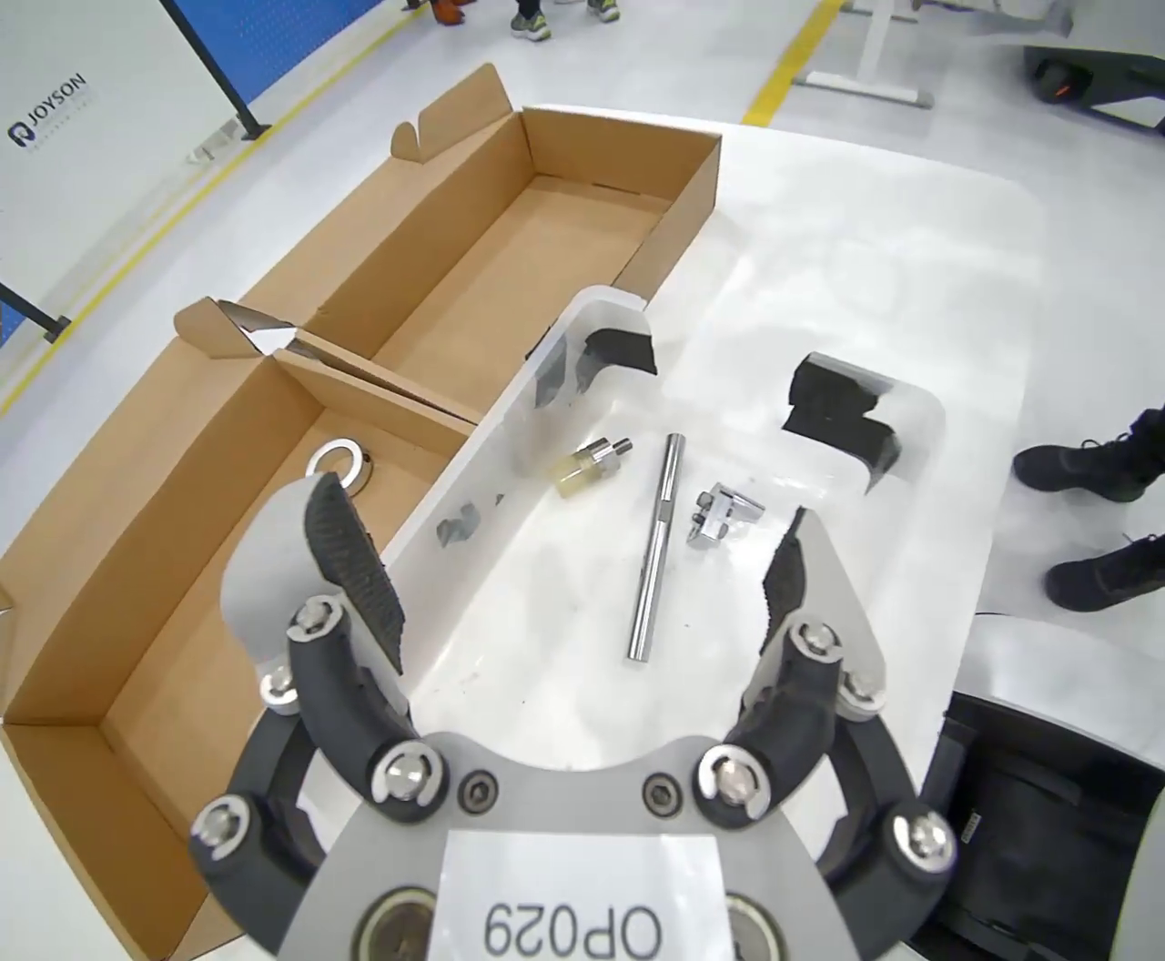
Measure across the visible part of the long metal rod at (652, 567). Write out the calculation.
Actual span ~ 15.0 cm
Opposite edges: (636, 661), (676, 433)
Span in pixels = sqrt((676 - 636)**2 + (661 - 433)**2) = 231 px
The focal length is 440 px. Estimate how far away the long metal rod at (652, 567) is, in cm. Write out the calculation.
Depth = focal length * actual span / span in pixels = 440 * 15.0 / 231 = 28.6 cm
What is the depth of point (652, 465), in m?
0.306
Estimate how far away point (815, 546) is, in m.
0.103
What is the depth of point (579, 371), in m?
0.285
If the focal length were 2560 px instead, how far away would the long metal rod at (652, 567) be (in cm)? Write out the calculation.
Depth = focal length * actual span / span in pixels = 2560 * 15.0 / 231 = 166.2 cm
